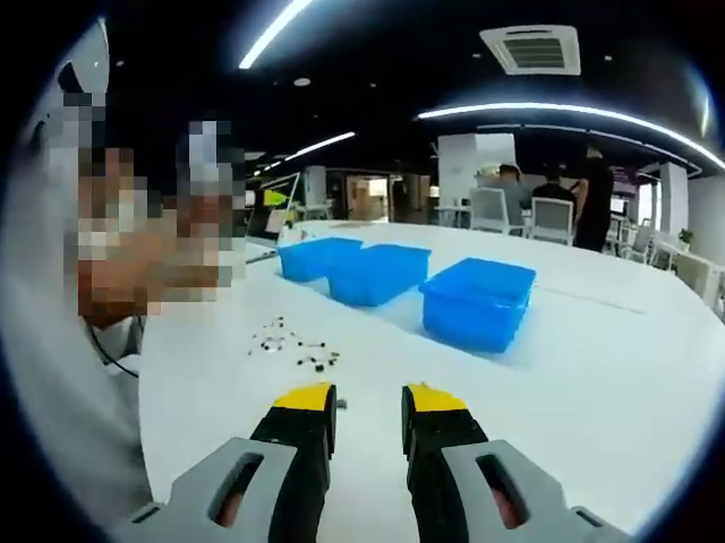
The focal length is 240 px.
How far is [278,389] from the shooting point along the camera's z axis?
18.6 cm

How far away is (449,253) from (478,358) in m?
0.452

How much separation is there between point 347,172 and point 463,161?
2.407 metres

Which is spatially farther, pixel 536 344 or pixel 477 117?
pixel 477 117

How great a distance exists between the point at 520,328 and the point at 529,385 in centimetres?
10.8

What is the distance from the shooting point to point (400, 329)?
0.929ft

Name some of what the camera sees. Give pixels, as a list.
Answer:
- white bench [590, 373]

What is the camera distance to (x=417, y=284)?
41.8 centimetres

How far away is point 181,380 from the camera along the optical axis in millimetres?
176

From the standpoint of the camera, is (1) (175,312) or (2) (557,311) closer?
(2) (557,311)

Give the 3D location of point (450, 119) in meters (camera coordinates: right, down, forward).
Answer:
(1.581, -3.021, 3.771)

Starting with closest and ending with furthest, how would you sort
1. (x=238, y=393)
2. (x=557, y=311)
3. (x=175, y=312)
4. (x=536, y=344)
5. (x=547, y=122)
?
(x=238, y=393) < (x=536, y=344) < (x=557, y=311) < (x=175, y=312) < (x=547, y=122)

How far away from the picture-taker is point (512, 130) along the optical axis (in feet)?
11.528

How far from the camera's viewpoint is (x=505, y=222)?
194.4 cm

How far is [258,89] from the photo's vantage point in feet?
7.591

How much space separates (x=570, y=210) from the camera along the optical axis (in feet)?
5.212

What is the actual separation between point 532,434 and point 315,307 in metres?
0.321

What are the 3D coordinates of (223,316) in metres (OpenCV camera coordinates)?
(-0.229, 0.067, 0.321)
